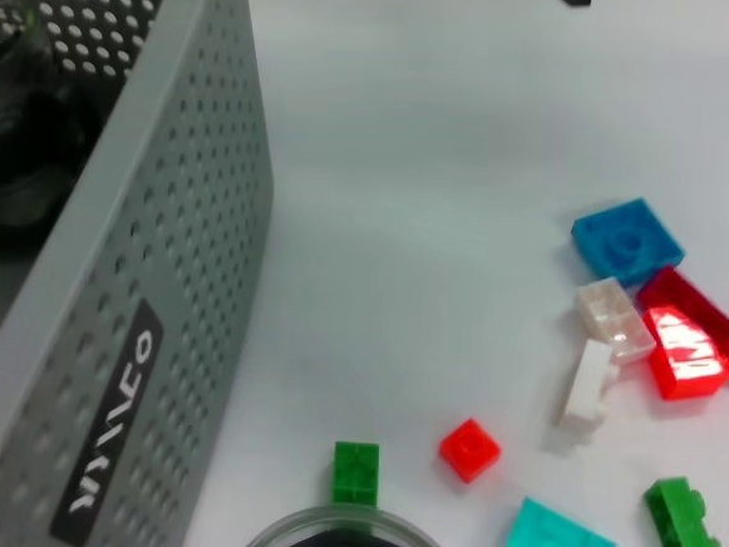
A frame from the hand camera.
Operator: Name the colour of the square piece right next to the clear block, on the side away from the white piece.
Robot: Blue
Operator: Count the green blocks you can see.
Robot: Two
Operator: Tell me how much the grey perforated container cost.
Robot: I can't tell what the container cost from a photo.
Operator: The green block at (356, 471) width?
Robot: 1.5 centimetres
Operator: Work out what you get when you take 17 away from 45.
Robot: Taking 17 away from 45 leaves 28.
